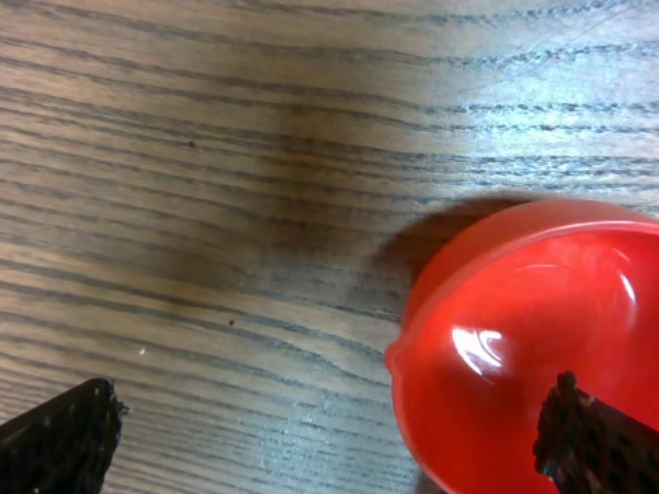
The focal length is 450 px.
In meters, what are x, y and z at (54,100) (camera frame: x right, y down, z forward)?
(-0.067, -0.036, 0.110)

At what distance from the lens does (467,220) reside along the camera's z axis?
10.2 centimetres

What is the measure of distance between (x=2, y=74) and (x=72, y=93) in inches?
0.74

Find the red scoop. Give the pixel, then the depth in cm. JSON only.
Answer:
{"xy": [582, 342], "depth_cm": 10.2}

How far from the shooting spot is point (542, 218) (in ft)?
0.253

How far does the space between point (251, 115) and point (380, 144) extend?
0.031m

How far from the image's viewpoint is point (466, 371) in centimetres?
10.6

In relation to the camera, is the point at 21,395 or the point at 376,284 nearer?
the point at 376,284

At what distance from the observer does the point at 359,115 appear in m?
0.101

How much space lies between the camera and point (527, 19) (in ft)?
0.301

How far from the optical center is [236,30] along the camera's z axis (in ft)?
0.329

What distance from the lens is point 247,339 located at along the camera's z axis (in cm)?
11.6

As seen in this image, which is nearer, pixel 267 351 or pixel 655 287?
pixel 655 287

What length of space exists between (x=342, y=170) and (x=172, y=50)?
0.048 m

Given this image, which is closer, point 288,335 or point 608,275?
point 608,275

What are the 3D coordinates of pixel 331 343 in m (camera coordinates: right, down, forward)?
(0.001, 0.025, 0.114)

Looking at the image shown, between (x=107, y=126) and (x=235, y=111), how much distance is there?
0.033 meters

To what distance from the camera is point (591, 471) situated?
3.09 inches
